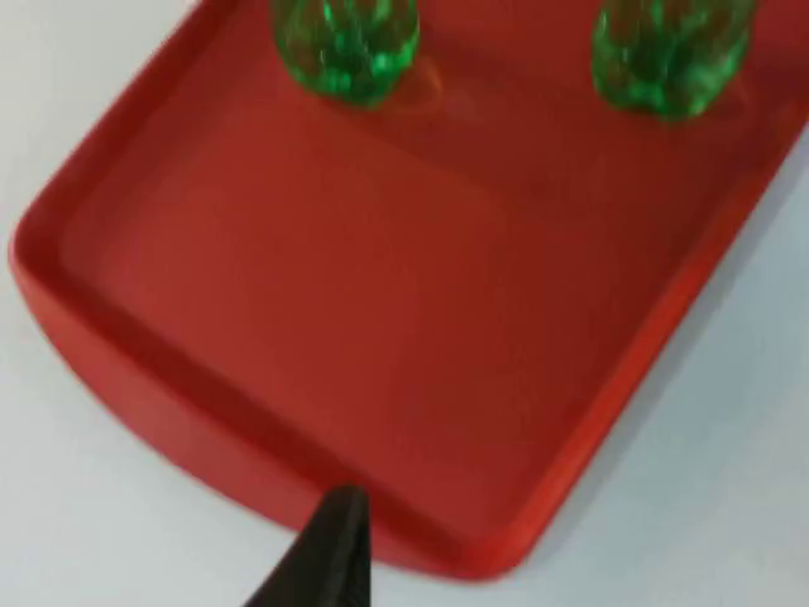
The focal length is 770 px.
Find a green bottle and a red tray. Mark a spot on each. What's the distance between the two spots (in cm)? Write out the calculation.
Green bottle: at (346, 49), depth ~ 32.1 cm
Red tray: at (413, 300), depth ~ 32.0 cm
Difference across the image ~ 10.7 cm
Depth difference = 32.1 - 32.0 = 0.1 cm
Straight-line distance = sqrt(difference across the image**2 + depth difference**2) = sqrt(10.7**2 + 0.1**2) = 10.7 cm
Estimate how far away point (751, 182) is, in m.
0.317
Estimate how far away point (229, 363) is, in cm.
32.1
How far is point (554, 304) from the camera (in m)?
0.314
